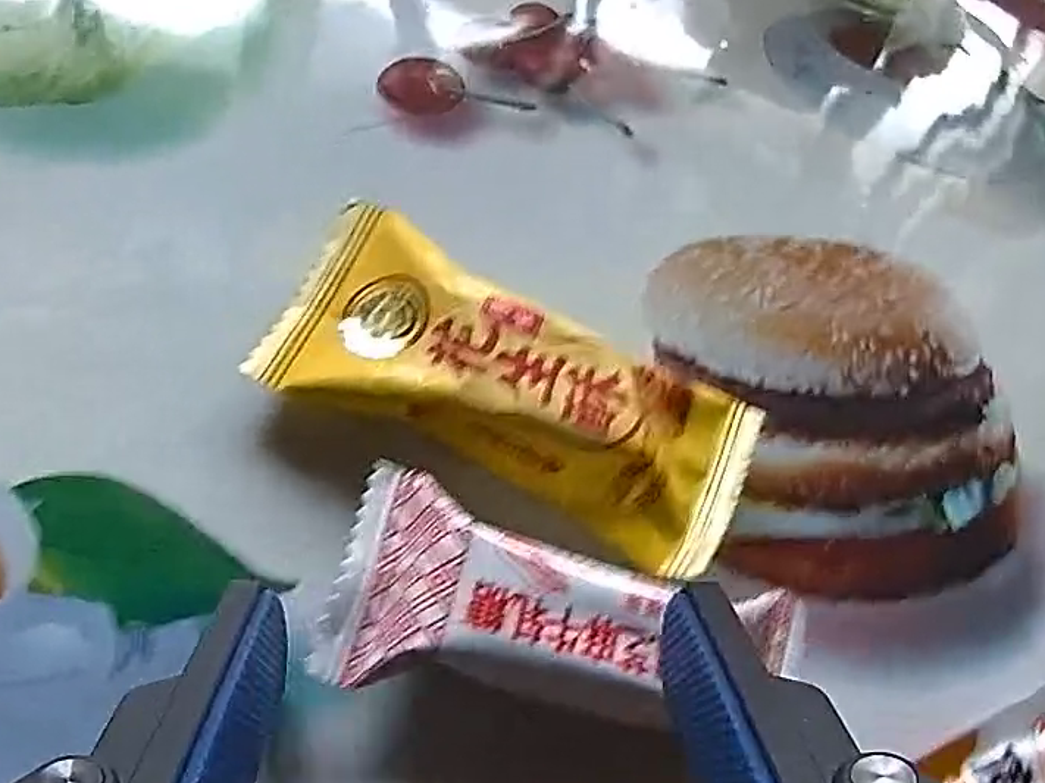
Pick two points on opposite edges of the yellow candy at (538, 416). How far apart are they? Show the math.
True size ≈ 8.2 cm
Endpoints: (300, 285), (731, 523)
Size in the image = √((731 − 300)² + (523 − 285)²) = 492 px
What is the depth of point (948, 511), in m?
0.168
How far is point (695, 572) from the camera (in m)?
0.138
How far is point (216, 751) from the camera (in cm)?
8.7
